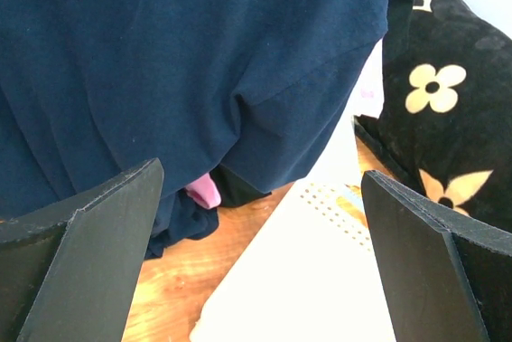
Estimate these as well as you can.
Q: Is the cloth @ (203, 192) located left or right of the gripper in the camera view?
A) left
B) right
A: A
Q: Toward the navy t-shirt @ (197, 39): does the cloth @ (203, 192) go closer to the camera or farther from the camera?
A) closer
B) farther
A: A
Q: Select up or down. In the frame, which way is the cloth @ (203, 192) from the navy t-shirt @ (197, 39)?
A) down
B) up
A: A
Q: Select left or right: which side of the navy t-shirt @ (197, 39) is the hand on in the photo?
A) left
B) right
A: B
